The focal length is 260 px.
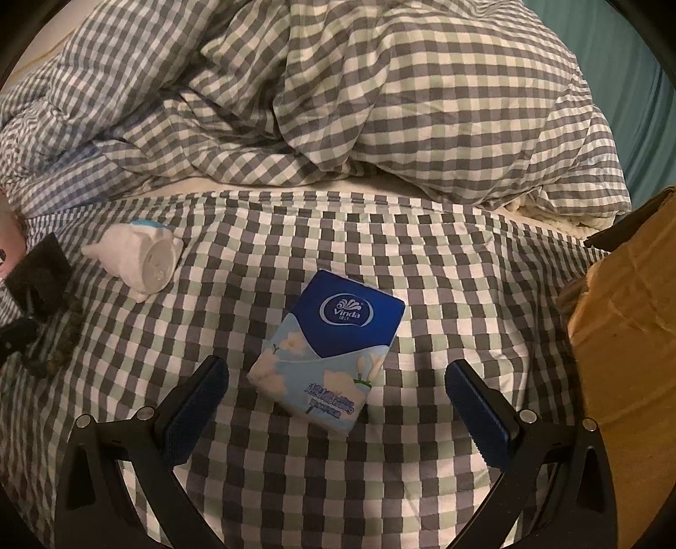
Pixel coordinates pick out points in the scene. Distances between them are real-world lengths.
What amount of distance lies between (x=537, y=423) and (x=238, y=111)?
0.870 ft

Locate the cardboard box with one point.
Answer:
[629,320]

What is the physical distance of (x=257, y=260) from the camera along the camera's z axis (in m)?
0.17

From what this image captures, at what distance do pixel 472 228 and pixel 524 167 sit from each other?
79mm

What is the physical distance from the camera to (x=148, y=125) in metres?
0.17

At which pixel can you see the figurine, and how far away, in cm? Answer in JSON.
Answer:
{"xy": [137, 261], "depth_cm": 11.8}

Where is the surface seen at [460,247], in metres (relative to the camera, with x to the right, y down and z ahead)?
(0.089, -0.026, 0.173)

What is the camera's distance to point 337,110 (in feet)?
0.47

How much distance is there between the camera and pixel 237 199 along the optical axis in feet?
0.65

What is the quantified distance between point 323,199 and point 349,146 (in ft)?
0.16

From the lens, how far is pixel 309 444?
0.10m

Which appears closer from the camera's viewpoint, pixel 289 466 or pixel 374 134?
pixel 289 466

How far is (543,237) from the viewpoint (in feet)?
0.64

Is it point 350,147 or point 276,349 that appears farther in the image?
point 350,147

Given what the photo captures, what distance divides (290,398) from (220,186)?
0.21 meters

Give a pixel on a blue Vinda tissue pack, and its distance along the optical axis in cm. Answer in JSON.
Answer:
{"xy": [328, 344], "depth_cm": 11.6}

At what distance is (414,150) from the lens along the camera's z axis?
16.1 cm

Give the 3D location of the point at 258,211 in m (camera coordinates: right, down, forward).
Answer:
(-0.061, -0.055, 0.190)

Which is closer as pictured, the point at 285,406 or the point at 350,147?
the point at 285,406

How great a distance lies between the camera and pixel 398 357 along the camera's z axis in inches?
5.35
